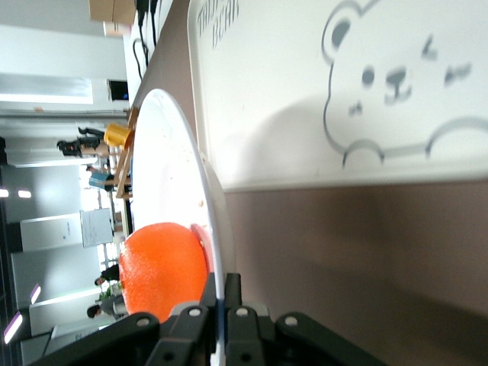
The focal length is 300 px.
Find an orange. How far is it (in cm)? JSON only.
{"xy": [164, 268], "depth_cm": 19.7}
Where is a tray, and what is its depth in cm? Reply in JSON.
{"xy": [342, 75], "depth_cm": 18.6}
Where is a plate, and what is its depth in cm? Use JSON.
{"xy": [171, 214], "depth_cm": 28.9}
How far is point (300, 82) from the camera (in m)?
0.224
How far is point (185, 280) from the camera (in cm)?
19.7
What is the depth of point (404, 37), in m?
0.148
